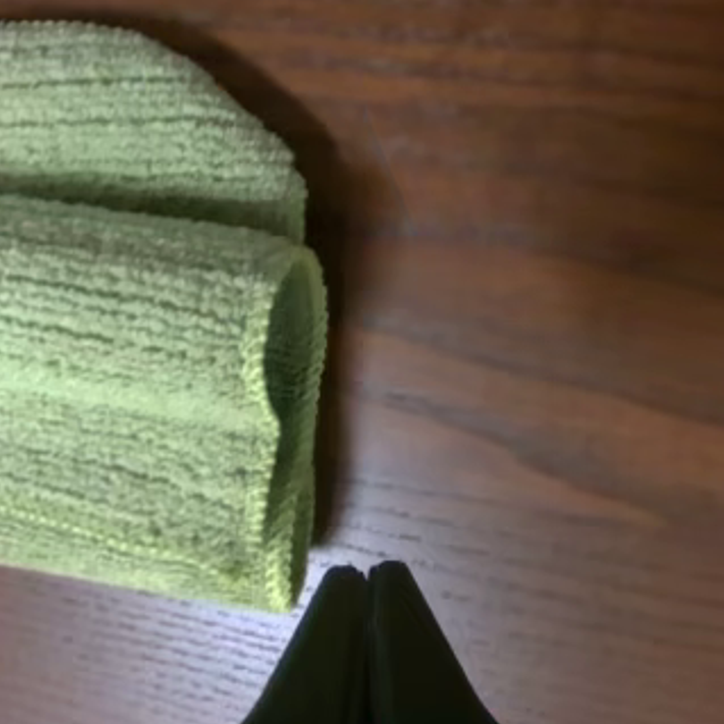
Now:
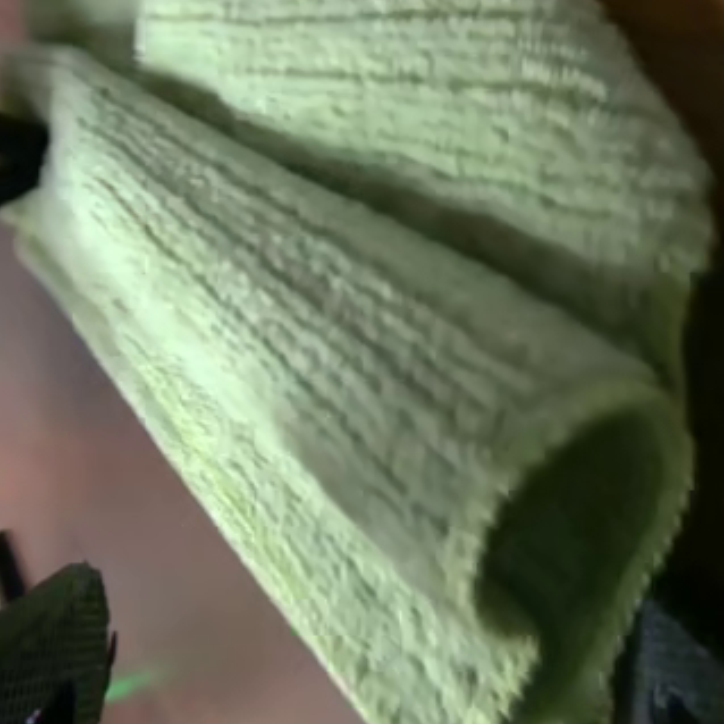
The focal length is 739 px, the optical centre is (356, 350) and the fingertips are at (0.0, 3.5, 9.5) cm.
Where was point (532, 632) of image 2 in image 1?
[276, 419]
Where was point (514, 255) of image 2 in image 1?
[203, 212]
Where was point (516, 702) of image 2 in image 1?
[273, 467]
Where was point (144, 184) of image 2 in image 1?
out of view
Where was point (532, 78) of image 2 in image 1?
[190, 113]
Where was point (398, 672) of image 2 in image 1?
[184, 512]
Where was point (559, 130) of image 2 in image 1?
[217, 138]
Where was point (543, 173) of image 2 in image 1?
[212, 163]
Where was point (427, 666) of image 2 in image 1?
[205, 491]
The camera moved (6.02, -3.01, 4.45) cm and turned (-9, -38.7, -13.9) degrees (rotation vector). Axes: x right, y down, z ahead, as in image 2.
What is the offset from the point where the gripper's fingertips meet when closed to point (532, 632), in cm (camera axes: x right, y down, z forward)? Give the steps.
Same point in image 1: (276, 419)
Lens distortion: small
Without the rotation = (276, 419) rotated by (9, 38.7, 13.9) degrees = (820, 346)
Parallax in x = 820 − 532 = 288 px
Pixels from centre = 820 − 356 = 464 px
Depth = (focal length × move right − pixels from centre × move ahead) ÷ parallax = (739 × 6.02 − 464 × 4.45) ÷ 288 = (4448.78 − 2064.8) ÷ 288 = 2383.98 ÷ 288 = 8.3 cm
Right of the camera = (x − centre x) × depth ÷ focal length = (532 − 356) × 8.3 ÷ 739 = 2.0 cm
Down from the camera = (y − centre y) × depth ÷ focal length = (632 − 350) × 8.3 ÷ 739 = 3.2 cm
From the fingertips = (right, down, depth) − fingertips = (2.0, 3.2, 8.3) − (0.0, 3.5, 9.5) = (2.0, -0.3, -1.2) cm
Between the fingers? maybe
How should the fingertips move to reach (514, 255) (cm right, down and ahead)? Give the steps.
Same point in image 1: (203, 212)
Lens distortion: small
Without the rotation = (203, 212) rotated by (9, 38.7, 13.9) degrees = (798, 89)
Parallax in x = 798 − 514 = 284 px
Pixels from centre = 798 − 356 = 442 px
Depth = (focal length × move right − pixels from centre × move ahead) ÷ parallax = (739 × 6.02 − 442 × 4.45) ÷ 284 = (4448.78 − 1966.9) ÷ 284 = 2481.88 ÷ 284 = 8.7 cm
Right of the camera = (x − centre x) × depth ÷ focal length = (514 − 356) × 8.7 ÷ 739 = 1.9 cm
Down from the camera = (y − centre y) × depth ÷ focal length = (255 − 350) × 8.7 ÷ 739 = -1.1 cm
From the fingertips = (right, down, depth) − fingertips = (1.9, -1.1, 8.7) − (0.0, 3.5, 9.5) = (1.9, -4.6, -0.8) cm
Between the fingers? no
